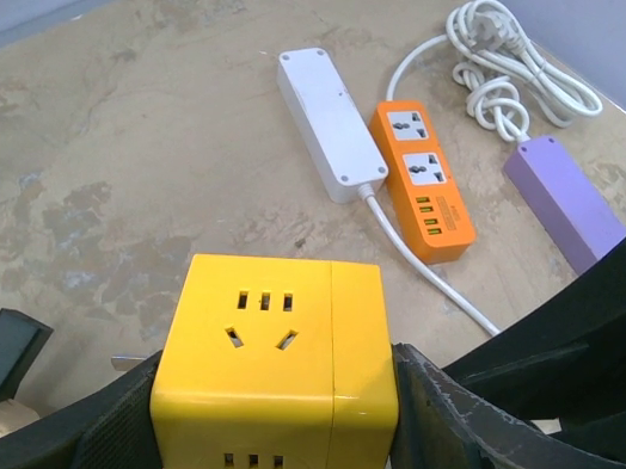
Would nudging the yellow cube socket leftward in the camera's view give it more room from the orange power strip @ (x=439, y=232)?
Yes

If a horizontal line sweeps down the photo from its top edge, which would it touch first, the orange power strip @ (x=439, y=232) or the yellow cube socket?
The orange power strip

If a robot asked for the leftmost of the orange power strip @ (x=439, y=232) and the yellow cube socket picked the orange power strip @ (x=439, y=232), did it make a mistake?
Yes

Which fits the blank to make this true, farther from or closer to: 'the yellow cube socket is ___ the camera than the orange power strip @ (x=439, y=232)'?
Closer to

